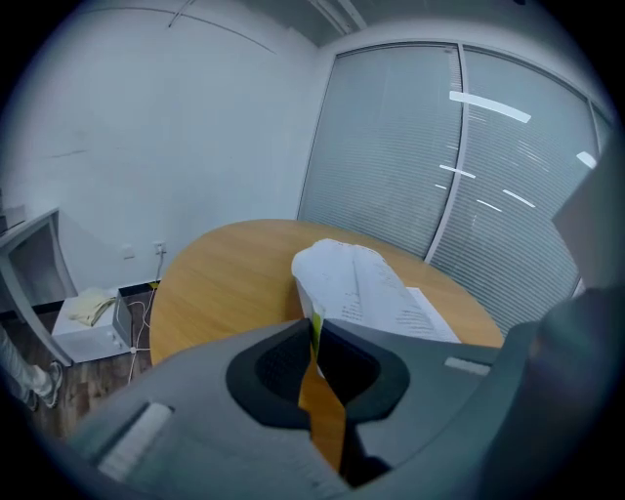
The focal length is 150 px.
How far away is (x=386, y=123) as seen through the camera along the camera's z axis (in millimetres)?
758

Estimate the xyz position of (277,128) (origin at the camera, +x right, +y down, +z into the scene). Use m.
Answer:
(-0.305, -1.057, 1.067)

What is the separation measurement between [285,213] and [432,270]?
4.172 ft

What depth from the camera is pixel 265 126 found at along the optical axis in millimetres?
1000

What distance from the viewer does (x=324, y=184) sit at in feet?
3.736

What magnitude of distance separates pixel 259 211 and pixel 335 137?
911mm

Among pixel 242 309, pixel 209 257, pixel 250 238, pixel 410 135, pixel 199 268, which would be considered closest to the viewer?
pixel 242 309

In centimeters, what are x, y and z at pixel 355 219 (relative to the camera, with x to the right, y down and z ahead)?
(31.0, -20.8, 101.8)

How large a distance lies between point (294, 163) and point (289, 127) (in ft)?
1.140

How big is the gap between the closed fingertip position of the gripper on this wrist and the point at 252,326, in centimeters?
11.5

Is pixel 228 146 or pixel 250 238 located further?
pixel 228 146

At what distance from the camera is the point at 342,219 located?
1.087 m

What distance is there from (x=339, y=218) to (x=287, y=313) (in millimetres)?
985

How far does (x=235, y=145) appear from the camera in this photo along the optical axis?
924 millimetres

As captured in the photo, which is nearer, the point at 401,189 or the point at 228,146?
the point at 401,189

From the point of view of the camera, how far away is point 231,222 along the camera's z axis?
3.789 feet

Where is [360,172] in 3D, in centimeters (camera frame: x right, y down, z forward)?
(34.0, -53.5, 94.1)

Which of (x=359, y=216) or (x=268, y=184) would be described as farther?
(x=268, y=184)

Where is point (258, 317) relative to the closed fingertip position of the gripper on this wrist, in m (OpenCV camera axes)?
(-0.083, 0.043, 0.075)

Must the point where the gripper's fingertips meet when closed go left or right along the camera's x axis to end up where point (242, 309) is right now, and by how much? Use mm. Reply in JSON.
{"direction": "left", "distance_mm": 108}

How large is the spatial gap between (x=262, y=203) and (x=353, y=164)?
83.5cm

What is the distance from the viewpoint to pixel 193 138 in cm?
70.0

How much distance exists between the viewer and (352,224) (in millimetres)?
1043

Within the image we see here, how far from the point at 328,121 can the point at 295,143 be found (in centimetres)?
36.6

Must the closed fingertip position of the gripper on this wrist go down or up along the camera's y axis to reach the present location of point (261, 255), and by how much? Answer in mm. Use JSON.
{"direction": "up", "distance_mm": 36}

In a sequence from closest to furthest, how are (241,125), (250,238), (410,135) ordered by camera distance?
(250,238) < (410,135) < (241,125)

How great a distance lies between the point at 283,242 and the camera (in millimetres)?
470
